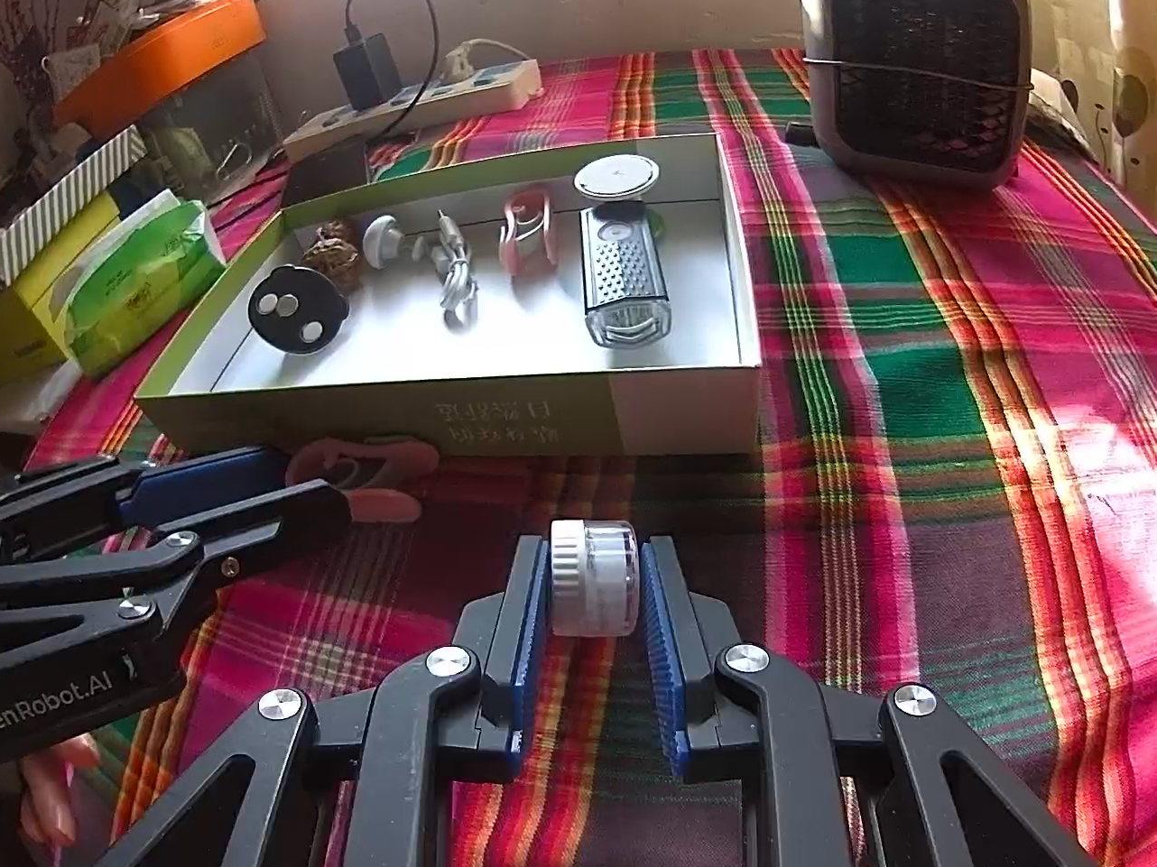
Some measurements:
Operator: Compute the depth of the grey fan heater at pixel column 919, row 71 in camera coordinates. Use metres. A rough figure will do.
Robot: The grey fan heater at pixel column 919, row 71 sits 0.18 m from the camera.
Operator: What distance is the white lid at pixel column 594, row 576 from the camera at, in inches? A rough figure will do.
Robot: The camera is separated from the white lid at pixel column 594, row 576 by 4 in.
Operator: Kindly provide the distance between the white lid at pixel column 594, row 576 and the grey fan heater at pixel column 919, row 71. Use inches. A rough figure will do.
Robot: The direct distance between the white lid at pixel column 594, row 576 and the grey fan heater at pixel column 919, row 71 works out to 10 in.
